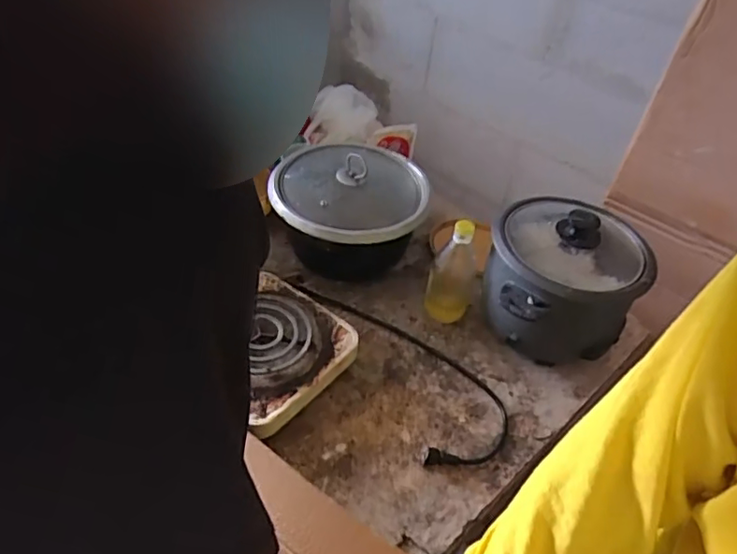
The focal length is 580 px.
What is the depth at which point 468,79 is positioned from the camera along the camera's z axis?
132.3cm

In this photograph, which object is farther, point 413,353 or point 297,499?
point 413,353

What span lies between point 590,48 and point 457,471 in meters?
0.854

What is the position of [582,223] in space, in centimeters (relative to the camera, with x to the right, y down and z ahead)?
(28.6, -7.2, 78.0)

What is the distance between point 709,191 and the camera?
0.942 m

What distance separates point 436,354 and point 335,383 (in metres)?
0.159

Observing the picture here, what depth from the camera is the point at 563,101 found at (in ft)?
4.016

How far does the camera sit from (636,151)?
3.128 ft

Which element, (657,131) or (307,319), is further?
(657,131)

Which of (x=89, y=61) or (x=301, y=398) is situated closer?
(x=89, y=61)

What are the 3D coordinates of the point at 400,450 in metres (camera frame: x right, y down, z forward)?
(0.041, 0.220, 0.740)

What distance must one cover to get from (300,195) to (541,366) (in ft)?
1.449

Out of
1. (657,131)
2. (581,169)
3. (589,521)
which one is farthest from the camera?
(581,169)

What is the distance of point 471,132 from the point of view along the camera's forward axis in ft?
4.708

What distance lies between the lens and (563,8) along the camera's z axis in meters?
1.133

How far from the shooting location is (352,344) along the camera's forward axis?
0.791 meters

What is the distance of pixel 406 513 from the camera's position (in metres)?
0.677

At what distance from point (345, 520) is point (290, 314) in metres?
0.291

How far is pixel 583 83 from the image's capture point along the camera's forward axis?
3.882 feet

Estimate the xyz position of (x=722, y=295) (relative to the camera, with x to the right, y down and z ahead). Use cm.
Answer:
(18.2, 0.9, 30.0)

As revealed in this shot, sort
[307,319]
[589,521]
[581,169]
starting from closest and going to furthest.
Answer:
1. [589,521]
2. [307,319]
3. [581,169]

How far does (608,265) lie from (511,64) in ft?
1.931

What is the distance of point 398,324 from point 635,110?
29.09 inches
